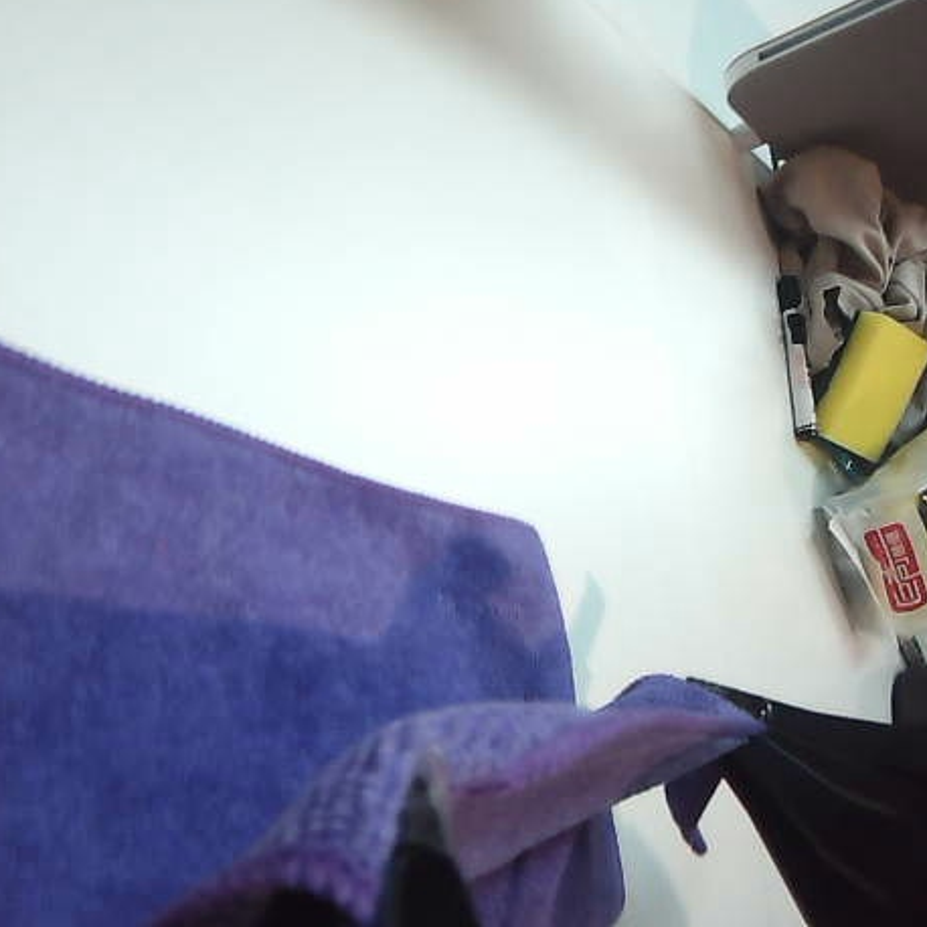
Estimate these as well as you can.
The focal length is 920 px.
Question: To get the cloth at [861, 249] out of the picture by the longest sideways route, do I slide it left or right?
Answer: left

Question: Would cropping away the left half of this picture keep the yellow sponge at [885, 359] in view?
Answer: yes

